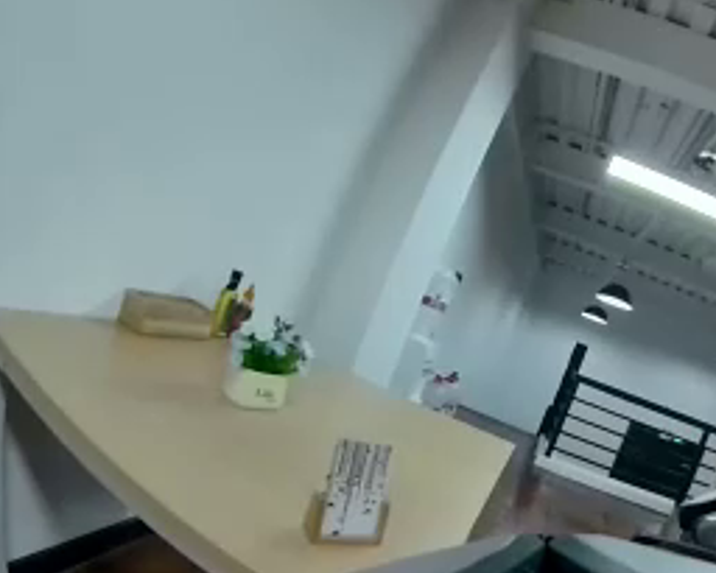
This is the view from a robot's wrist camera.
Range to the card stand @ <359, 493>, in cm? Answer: Somewhere near 53.5 cm.
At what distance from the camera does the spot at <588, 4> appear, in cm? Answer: Looks like 183.0 cm.
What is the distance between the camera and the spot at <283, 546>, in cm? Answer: Roughly 47.9 cm.
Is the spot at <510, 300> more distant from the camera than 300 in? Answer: Nope.
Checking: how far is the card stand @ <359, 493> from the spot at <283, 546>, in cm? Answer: Around 11.5 cm.
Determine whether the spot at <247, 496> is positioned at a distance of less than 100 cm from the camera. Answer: Yep.
